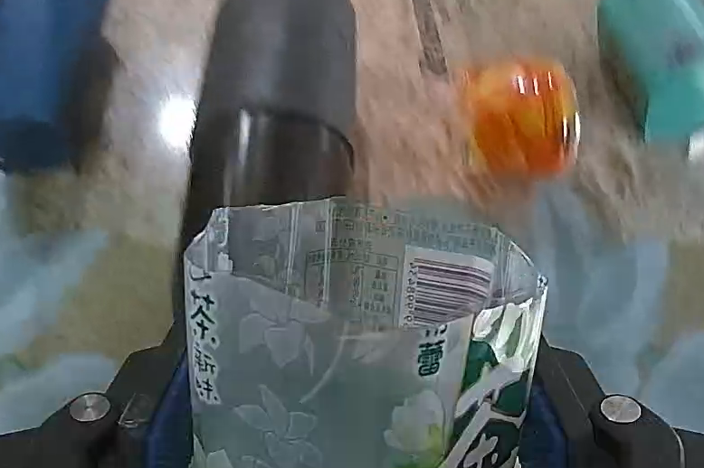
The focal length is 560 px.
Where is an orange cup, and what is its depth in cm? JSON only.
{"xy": [520, 119], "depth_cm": 26.7}
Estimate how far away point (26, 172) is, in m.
0.255
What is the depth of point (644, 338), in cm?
26.6
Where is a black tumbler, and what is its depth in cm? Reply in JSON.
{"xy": [276, 92], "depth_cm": 22.3}
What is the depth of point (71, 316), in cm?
22.1
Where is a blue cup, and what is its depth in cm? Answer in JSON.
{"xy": [41, 56], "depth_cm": 23.3}
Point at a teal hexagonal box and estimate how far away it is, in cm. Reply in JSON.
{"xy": [679, 51], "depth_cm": 29.9}
